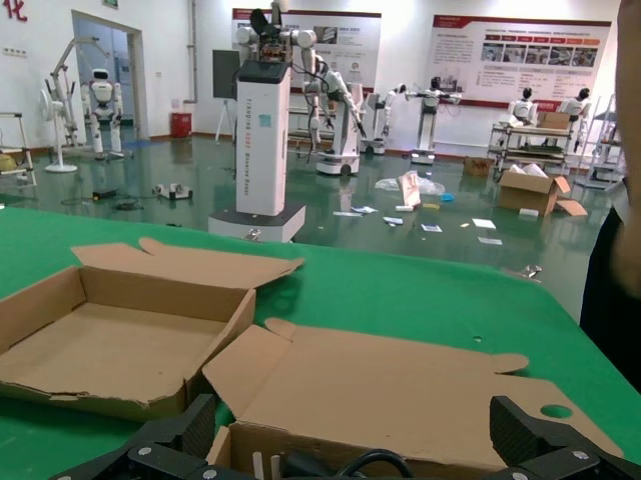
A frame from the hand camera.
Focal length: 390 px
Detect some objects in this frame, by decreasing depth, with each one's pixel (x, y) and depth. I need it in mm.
1. red box: [180, 123]; 6739 mm
2. white humanoid robot: [376, 145]; 6548 mm
3. white humanoid robot: [424, 153]; 6469 mm
4. red white wall poster: [349, 42]; 6312 mm
5. red white wall poster: [490, 61]; 6116 mm
6. white humanoid robot: [522, 112]; 5769 mm
7. white humanoid robot: [578, 108]; 5634 mm
8. white humanoid robot: [108, 95]; 5321 mm
9. clear plastic bag: [426, 186]; 4974 mm
10. white standing fan: [49, 109]; 4954 mm
11. white humanoid robot: [327, 84]; 4744 mm
12. open cardboard box: [518, 191]; 4489 mm
13. metal cart: [24, 175]; 4231 mm
14. white mobile robot: [264, 73]; 2446 mm
15. open cardboard box: [129, 332]; 472 mm
16. open cardboard box: [334, 397]; 341 mm

